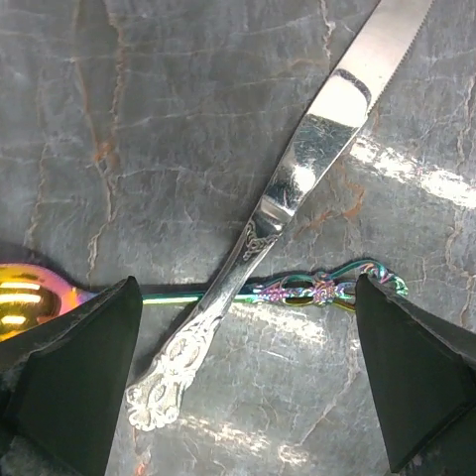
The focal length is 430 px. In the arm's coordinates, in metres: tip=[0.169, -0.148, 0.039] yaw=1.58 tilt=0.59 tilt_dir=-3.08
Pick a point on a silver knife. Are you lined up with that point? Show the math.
Silver knife: pixel (333, 118)
Going straight down, the gripper lands at: (250, 257)
Offset right in the picture ≈ 0.032 m
Offset up in the picture ≈ 0.057 m
Picture right, in the arm's axes = (cos(yaw), sin(yaw)) = (cos(1.58), sin(1.58)) = (-0.009, 1.000)
Picture up, in the arm's axes = (-sin(yaw), cos(yaw)) = (-1.000, -0.009)
Move = offset right · picture right + offset up · picture up = 0.032 · (-0.009, 1.000) + 0.057 · (-1.000, -0.009) = (-0.057, 0.031) m
Goal = tip + move = (0.169, -0.148) + (-0.057, 0.031) = (0.112, -0.117) m
Length of the move = √((-0.057)² + 0.031²) = 0.065 m
Lined up (within 0.02 m)? 0.065 ≥ 0.02, so no
